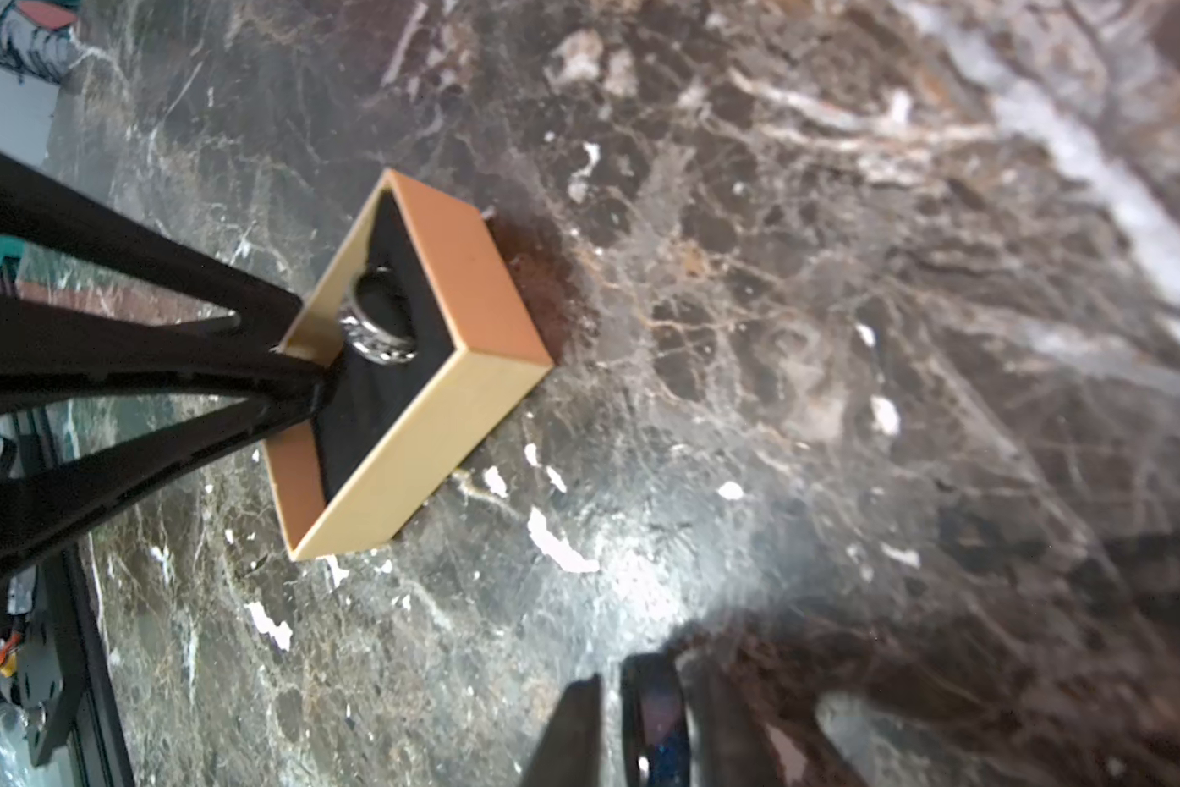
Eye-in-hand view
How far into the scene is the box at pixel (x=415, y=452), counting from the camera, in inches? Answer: ~4.9 in
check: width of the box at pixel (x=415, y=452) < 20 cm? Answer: yes
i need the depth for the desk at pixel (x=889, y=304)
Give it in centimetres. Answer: ~8.8 cm
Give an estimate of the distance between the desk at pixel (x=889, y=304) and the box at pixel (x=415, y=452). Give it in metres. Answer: ~0.097 m
